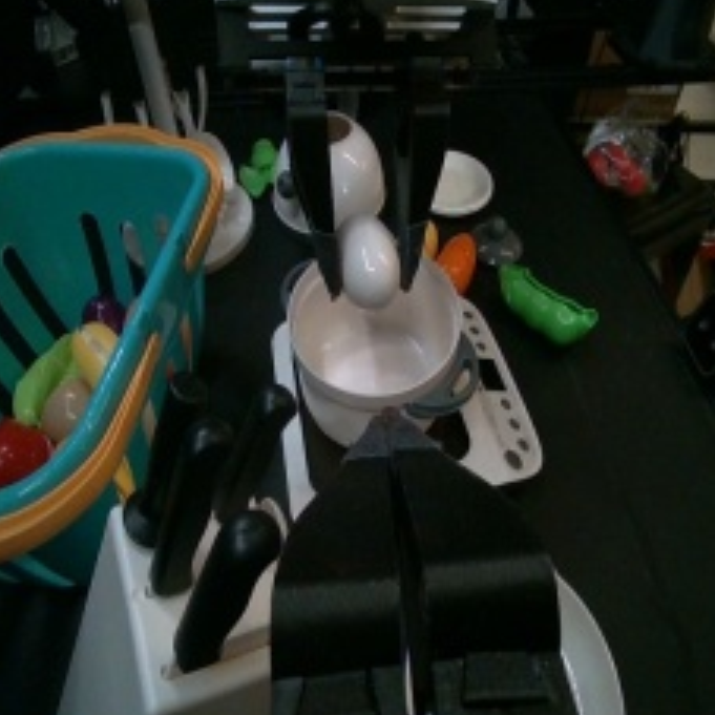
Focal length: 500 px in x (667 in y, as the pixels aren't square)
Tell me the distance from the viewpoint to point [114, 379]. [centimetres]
24.0 centimetres
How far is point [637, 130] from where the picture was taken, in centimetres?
86.7 centimetres
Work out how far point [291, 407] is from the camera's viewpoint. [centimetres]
19.9 centimetres
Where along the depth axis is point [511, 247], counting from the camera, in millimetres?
491 millimetres
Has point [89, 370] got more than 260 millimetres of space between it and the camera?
Yes
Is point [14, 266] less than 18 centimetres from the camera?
No
